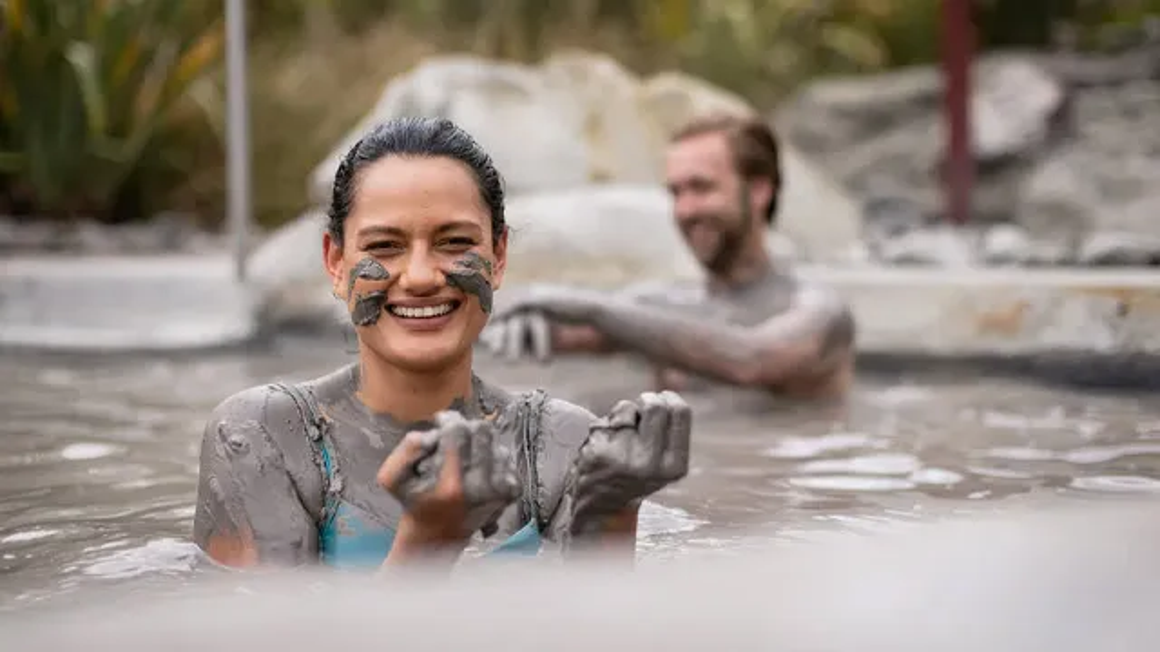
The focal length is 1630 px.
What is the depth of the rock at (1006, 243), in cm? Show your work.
Opposite edges: (981, 243), (1032, 243)
Real span ≈ 21.3 cm
Span in pixels = 1032 - 981 = 51 px
Depth = focal length * real span / span in pixels = 1630 * 21.3 / 51 = 680.8 cm
